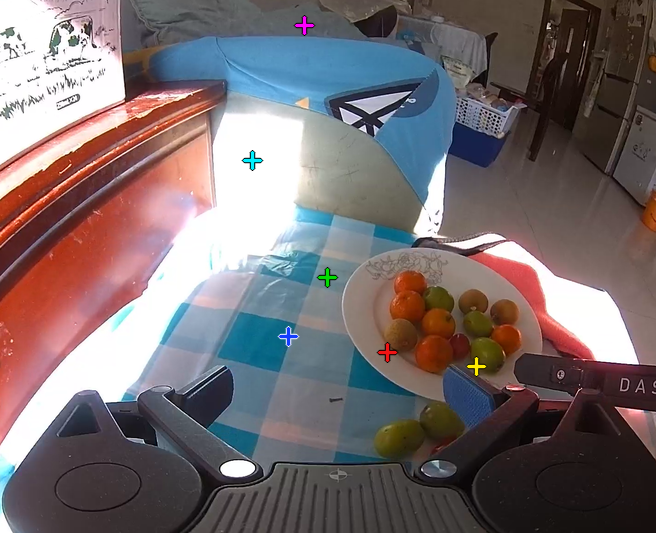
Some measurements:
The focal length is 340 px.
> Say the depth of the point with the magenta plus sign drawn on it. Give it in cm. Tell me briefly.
Estimated at 102.7 centimetres.
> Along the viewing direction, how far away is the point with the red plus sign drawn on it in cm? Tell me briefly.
Approximately 27.8 centimetres.
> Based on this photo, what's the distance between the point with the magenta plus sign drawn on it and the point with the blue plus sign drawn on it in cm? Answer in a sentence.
The distance is about 119.1 centimetres.
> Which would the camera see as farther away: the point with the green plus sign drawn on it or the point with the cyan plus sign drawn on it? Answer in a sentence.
The point with the cyan plus sign drawn on it is the farther one.
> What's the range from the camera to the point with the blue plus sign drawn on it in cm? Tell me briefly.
29.8 centimetres.
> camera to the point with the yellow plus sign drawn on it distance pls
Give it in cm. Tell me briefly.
Depth: 26.7 centimetres.
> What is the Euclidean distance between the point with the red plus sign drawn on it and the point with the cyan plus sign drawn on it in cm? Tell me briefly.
Somewhere around 31.7 centimetres.
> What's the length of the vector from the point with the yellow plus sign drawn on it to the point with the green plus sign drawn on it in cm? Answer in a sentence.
They're about 17.9 centimetres apart.
